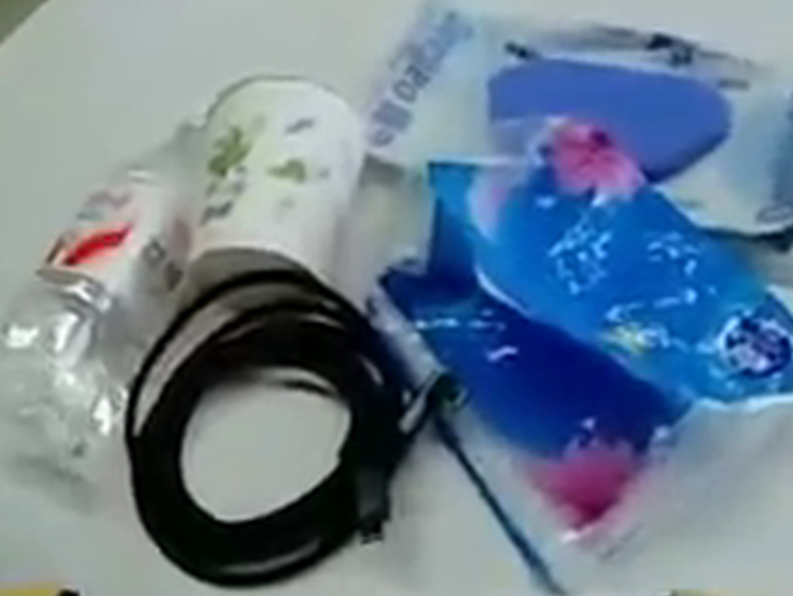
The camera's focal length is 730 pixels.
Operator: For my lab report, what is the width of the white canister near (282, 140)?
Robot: 6.0 centimetres.
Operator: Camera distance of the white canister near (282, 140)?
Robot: 27.2 centimetres.
